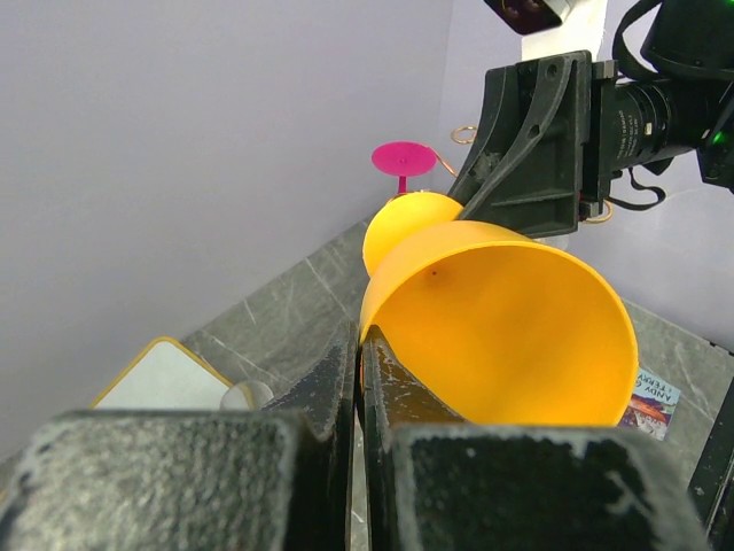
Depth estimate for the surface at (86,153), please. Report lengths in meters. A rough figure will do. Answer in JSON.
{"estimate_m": 0.50}
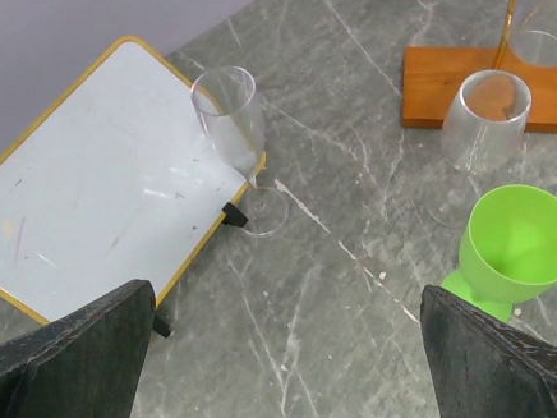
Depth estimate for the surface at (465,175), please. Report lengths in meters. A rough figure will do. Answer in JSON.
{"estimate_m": 0.58}
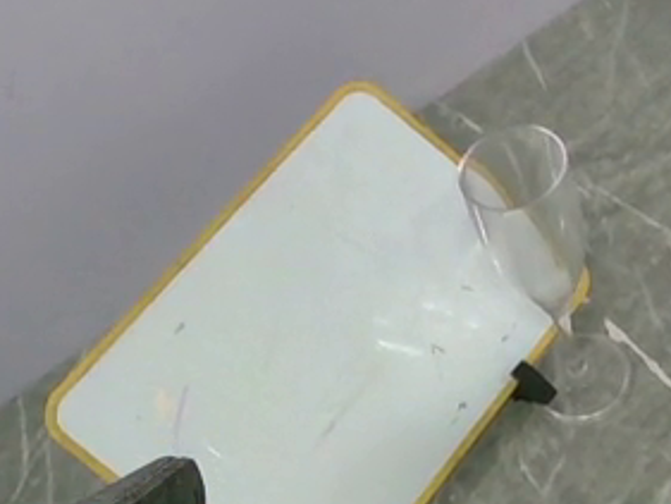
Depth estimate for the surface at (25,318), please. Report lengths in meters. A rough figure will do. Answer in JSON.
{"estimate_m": 0.75}
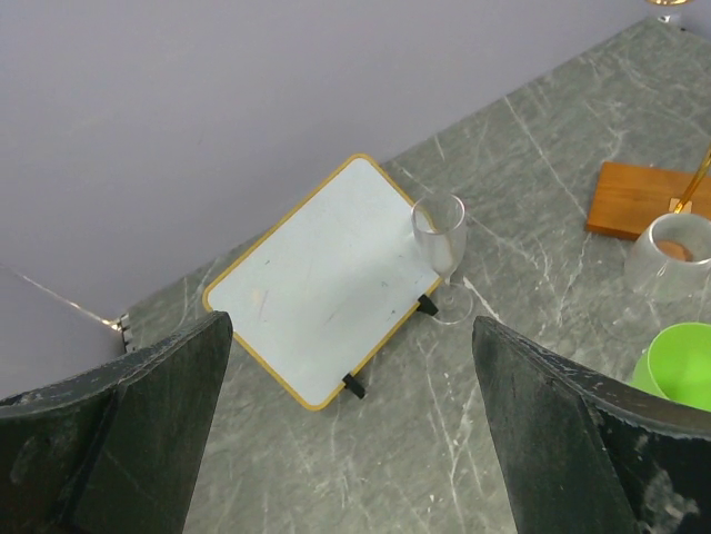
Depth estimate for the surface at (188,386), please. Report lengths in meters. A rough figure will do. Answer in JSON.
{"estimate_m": 0.11}
